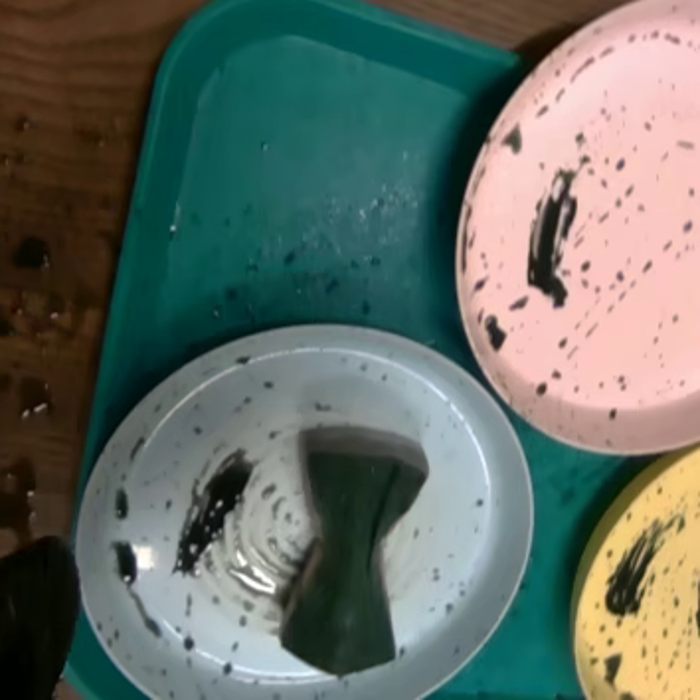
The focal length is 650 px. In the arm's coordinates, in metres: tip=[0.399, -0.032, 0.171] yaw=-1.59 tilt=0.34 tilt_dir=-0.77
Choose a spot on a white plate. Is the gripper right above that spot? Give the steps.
White plate: pixel (283, 382)
Where the gripper would land: (289, 343)
Error right in the picture ≈ -0.002 m
Error up in the picture ≈ -0.017 m
Picture right, in the arm's axes = (cos(yaw), sin(yaw)) = (cos(-1.59), sin(-1.59)) = (-0.019, -1.000)
Picture up, in the arm's axes = (-sin(yaw), cos(yaw)) = (1.000, -0.019)
Move = error right × picture right + error up × picture up = -0.002 × (-0.019, -1.000) + (-0.017) × (1.000, -0.019) = (-0.017, 0.002) m
New position = tip + move = (0.399, -0.032) + (-0.017, 0.002) = (0.382, -0.030) m
Distance to move = √((-0.017)² + 0.002²) = 0.017 m
Lined up (within 0.02 m)? 0.017 < 0.02, so yes
